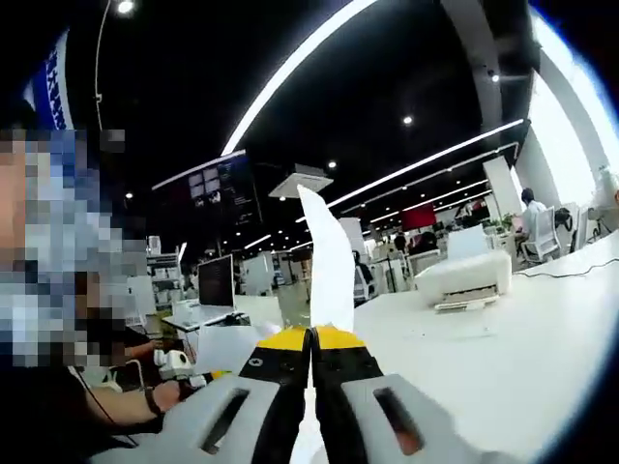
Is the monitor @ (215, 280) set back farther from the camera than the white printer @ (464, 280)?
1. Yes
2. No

1.

